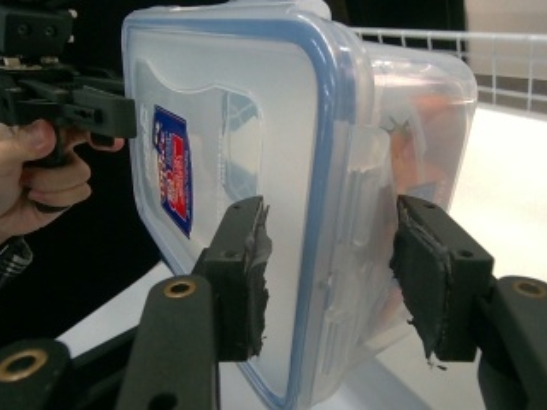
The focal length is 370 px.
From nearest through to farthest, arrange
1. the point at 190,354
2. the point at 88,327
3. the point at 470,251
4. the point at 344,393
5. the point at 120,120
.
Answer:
the point at 190,354 < the point at 470,251 < the point at 120,120 < the point at 344,393 < the point at 88,327

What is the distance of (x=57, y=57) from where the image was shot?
0.279m

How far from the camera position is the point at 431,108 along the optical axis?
0.114 metres

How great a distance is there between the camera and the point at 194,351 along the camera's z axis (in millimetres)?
52

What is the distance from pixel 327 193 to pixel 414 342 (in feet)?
1.024

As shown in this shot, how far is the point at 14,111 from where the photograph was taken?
0.218 metres

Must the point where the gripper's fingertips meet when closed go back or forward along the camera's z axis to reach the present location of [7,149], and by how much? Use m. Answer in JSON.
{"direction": "forward", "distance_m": 0.132}

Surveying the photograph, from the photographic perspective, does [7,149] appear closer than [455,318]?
No

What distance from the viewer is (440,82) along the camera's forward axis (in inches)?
4.63

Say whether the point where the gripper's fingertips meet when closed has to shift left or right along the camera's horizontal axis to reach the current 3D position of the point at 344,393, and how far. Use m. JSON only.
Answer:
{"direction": "right", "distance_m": 0.052}

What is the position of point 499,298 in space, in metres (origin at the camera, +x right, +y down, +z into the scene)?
(0.041, 0.017, 0.064)

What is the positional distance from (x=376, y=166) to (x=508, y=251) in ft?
1.213

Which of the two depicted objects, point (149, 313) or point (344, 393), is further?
point (344, 393)

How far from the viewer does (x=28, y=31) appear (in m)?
0.248

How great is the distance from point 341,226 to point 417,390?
0.291 meters

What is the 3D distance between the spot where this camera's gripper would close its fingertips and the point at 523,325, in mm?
61

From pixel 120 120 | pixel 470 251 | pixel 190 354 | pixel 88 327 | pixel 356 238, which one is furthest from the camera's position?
pixel 88 327

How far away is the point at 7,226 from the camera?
29.3cm

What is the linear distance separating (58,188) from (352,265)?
254 millimetres

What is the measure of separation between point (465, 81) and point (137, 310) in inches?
20.84

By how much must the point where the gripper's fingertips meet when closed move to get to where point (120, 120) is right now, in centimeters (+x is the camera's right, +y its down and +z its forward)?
(-10.3, -5.7, 10.5)

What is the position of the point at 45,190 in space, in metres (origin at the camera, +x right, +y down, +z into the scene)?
(-0.164, -0.010, 0.277)

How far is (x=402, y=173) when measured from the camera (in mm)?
112

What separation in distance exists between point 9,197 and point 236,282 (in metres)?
0.270

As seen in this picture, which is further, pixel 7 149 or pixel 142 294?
pixel 142 294

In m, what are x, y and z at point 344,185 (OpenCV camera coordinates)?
(0.017, -0.005, 0.089)

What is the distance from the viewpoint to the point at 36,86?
230 millimetres
